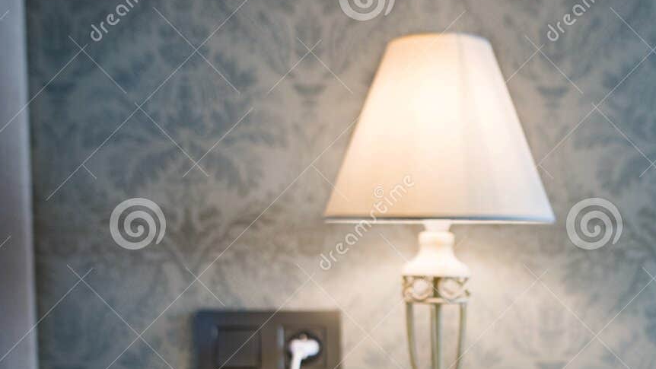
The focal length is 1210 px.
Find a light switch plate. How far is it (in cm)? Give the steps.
Position in the image: (265, 348)
Edges: (194, 347), (341, 349)
Span in the image = √((341 − 194)² + (349 − 347)²) = 147 px
True span ≈ 14.3 cm
Depth = focal length × true span / span in the image = 1210 × 14.3 / 147 = 117.7 cm
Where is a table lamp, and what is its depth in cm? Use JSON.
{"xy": [438, 189], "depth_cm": 95.5}
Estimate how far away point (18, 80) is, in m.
1.117
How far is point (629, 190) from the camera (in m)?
1.190
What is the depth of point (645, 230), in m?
1.199
